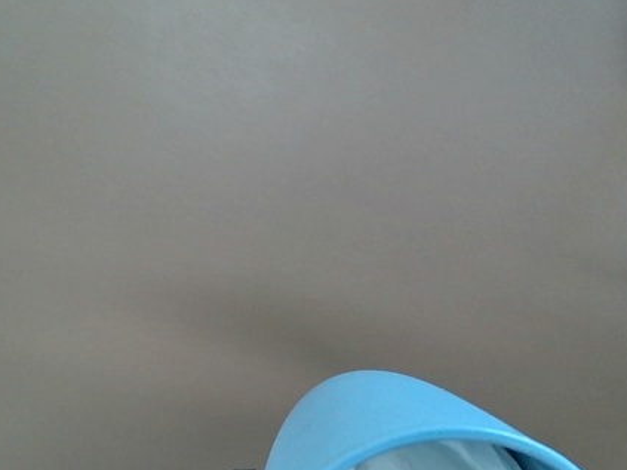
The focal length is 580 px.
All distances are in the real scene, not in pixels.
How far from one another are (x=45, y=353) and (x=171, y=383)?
10.2cm

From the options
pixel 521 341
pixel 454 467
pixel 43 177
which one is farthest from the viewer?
pixel 521 341

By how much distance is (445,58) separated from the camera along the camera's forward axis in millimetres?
428

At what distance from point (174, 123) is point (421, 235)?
0.664ft

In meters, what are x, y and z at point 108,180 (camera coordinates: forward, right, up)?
(0.429, -0.153, 0.040)

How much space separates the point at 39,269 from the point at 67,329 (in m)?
0.052

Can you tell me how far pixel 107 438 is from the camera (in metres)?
0.453

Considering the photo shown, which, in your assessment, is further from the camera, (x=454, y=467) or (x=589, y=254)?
(x=589, y=254)

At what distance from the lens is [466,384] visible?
46.0cm

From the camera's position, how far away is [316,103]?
0.429m

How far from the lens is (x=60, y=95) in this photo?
0.420 meters

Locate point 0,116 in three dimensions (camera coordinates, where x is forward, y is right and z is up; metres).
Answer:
(0.420, -0.228, 0.086)

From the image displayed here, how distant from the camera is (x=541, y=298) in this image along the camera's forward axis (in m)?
0.453

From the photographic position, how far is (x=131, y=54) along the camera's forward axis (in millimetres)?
419

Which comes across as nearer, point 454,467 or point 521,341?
point 454,467

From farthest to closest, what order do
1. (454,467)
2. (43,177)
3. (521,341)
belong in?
(521,341), (43,177), (454,467)

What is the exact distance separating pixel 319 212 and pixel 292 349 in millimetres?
110

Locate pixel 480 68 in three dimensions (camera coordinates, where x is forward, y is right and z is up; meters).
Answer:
(0.430, 0.121, 0.119)

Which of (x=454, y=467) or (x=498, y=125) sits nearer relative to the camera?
(x=454, y=467)

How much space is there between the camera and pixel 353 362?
454 millimetres

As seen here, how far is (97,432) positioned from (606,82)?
47.7 centimetres

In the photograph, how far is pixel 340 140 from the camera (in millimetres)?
432

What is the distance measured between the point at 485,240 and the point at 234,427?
0.816 feet
